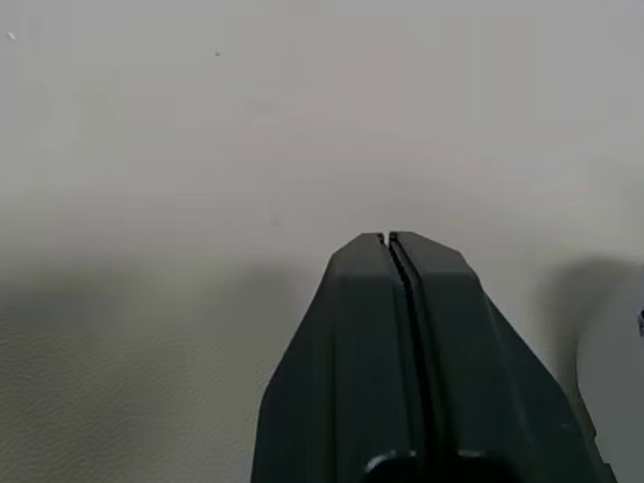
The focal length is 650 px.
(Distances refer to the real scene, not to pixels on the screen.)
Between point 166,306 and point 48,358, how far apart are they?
24mm

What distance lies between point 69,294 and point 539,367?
0.09m

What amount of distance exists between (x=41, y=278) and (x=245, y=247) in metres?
0.04

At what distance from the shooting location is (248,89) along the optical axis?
0.19 m

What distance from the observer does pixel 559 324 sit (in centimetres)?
17.4

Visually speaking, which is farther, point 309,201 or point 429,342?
point 309,201

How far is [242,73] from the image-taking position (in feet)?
0.63

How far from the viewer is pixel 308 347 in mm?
69

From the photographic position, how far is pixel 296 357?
0.226ft

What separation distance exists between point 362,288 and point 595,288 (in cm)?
13.7

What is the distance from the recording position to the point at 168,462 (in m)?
0.11

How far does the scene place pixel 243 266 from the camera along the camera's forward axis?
145 millimetres

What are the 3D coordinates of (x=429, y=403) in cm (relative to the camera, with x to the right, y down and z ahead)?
(1.0, 1.5, 6.2)

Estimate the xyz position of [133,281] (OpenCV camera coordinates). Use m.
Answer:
(-0.038, 0.008, 0.133)

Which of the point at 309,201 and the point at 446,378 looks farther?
the point at 309,201

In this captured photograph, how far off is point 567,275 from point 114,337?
12.7 cm

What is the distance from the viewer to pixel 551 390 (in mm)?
64

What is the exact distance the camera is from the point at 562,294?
0.593 feet

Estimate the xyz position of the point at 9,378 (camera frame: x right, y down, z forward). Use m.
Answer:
(-0.054, 0.024, 0.113)

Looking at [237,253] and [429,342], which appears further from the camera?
[237,253]

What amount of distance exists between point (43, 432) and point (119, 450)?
13 mm
